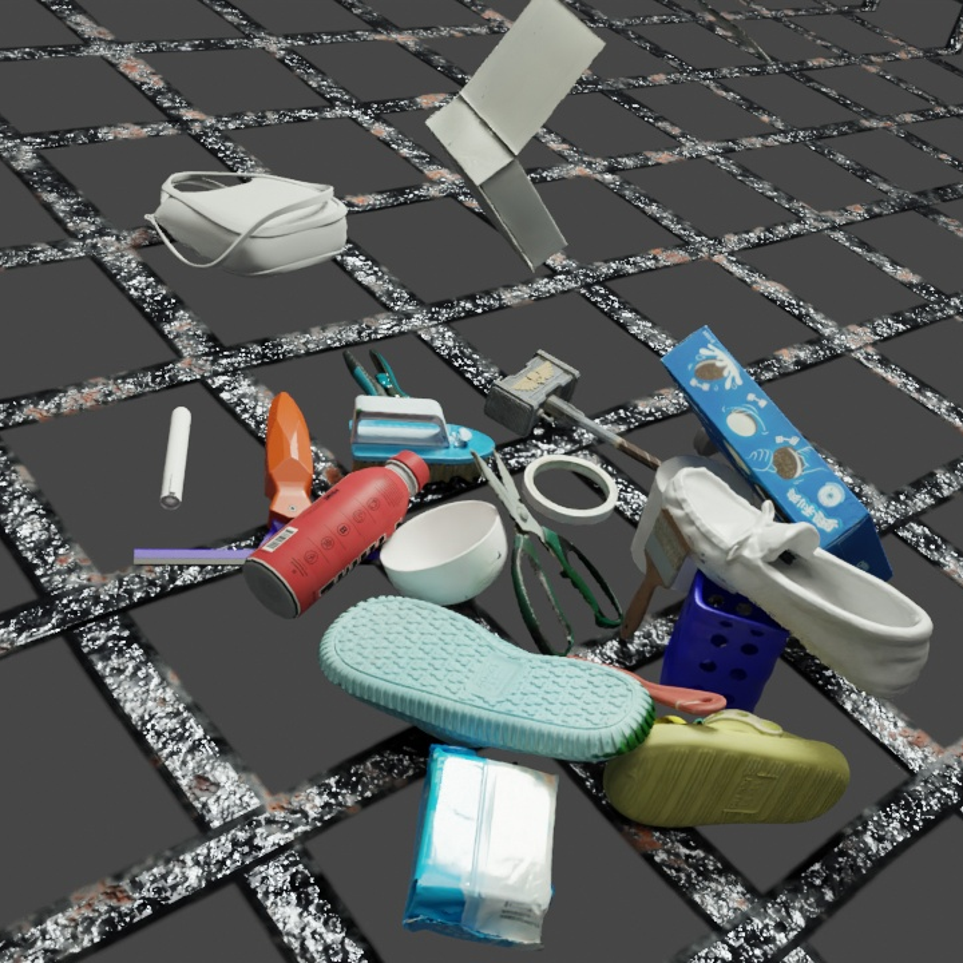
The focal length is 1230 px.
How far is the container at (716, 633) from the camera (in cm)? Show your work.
Opposite edges: (704, 574), (660, 683)
True size ~ 9.5 cm
Apparent size = sqrt((704 - 660)**2 + (683 - 574)**2) = 118 px
Distance = focal length * true size / apparent size = 1230 * 9.5 / 118 = 99.0 cm
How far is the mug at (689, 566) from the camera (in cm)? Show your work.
Opposite edges: (718, 461), (640, 571)
True size ~ 12.5 cm
Apparent size = sqrt((718 - 640)**2 + (571 - 461)**2) = 135 px
Distance = focal length * true size / apparent size = 1230 * 12.5 / 135 = 113.9 cm
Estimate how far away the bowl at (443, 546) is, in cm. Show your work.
Opposite edges: (379, 552), (509, 552)
True size ~ 10.8 cm
Apparent size = 509 - 379 = 130 px
Distance = focal length * true size / apparent size = 1230 * 10.8 / 130 = 102.2 cm
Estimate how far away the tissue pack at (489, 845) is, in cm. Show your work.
Opposite edges: (501, 761), (472, 940)
True size ~ 12.1 cm
Apparent size = sqrt((501 - 472)**2 + (940 - 761)**2) = 181 px
Distance = focal length * true size / apparent size = 1230 * 12.1 / 181 = 82.2 cm
